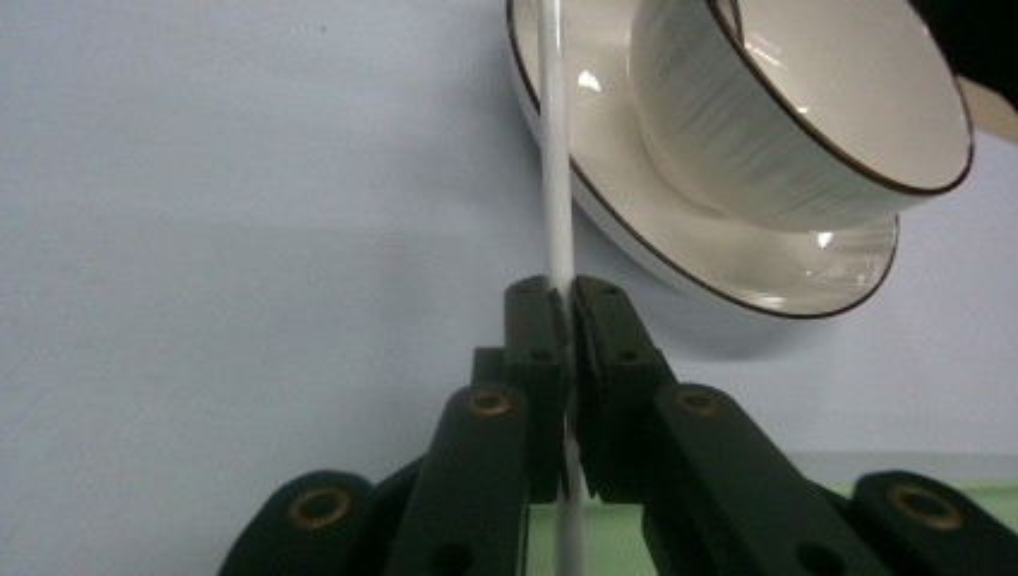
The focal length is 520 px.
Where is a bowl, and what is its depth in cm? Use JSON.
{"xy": [791, 78], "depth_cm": 19.9}
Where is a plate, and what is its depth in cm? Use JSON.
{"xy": [807, 274], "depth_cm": 19.2}
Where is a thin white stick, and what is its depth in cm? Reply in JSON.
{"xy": [548, 32], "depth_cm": 12.0}
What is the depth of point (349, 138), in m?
0.158
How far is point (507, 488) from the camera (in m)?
0.055
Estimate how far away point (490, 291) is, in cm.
15.8
